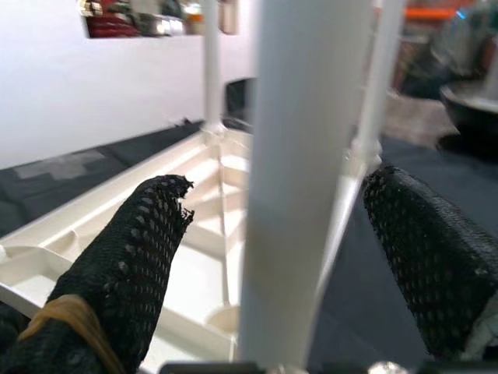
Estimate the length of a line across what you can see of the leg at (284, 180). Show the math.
True size ≈ 2.8 cm
Edge pixels: (249, 178), (337, 185)
Size in the image = √((337 - 249)² + (185 - 178)²) = 88 px
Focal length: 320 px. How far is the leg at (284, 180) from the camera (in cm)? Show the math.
Depth = focal length × true size / size in the image = 320 × 2.8 / 88 = 10.2 cm
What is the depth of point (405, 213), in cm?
7.8
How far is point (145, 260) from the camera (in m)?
0.069
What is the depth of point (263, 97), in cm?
9.2
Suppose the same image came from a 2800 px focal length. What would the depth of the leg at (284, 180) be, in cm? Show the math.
Depth = focal length × true size / size in the image = 2800 × 2.8 / 88 = 89.1 cm
